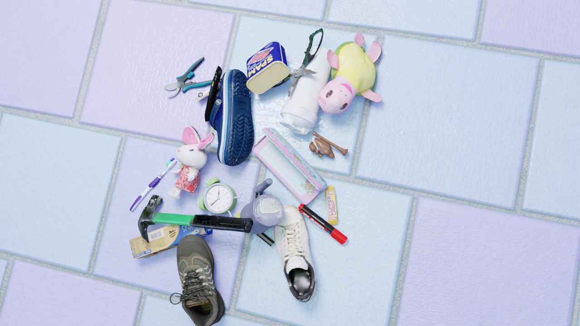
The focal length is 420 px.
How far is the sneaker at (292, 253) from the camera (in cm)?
101.4
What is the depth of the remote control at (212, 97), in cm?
108.7
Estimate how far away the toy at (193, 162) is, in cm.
108.4
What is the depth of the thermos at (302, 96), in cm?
106.5
